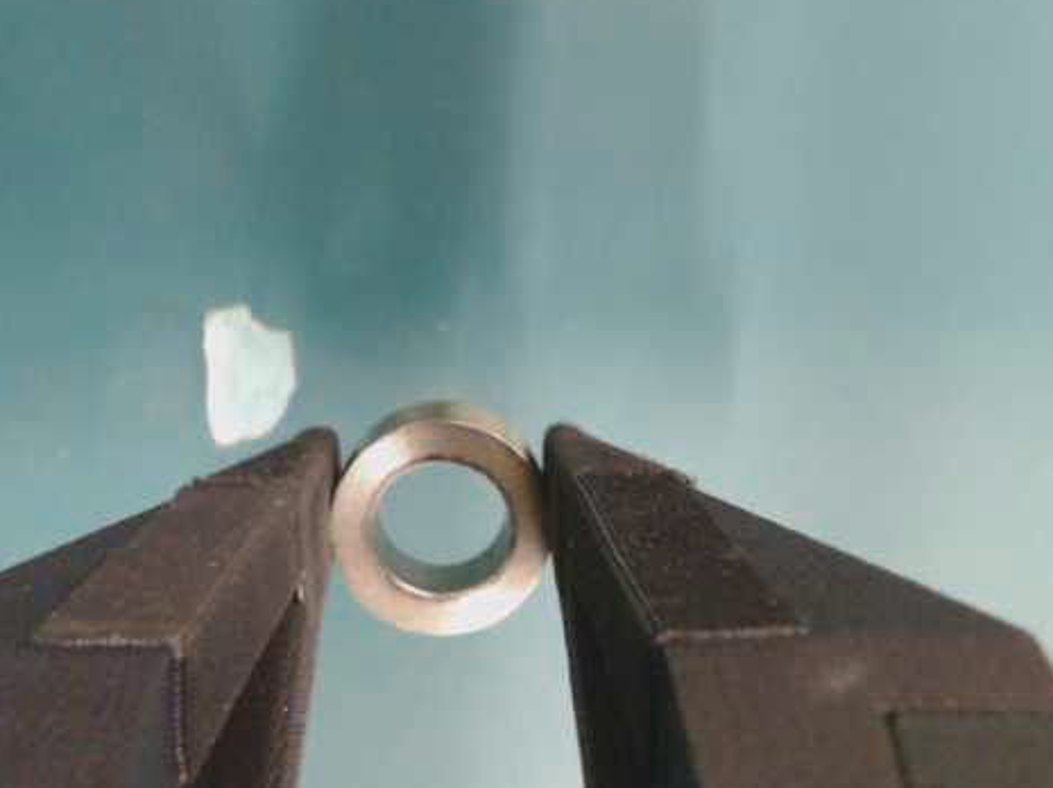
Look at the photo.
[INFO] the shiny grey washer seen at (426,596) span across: 2.3 cm
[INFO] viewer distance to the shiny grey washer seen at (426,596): 15.7 cm
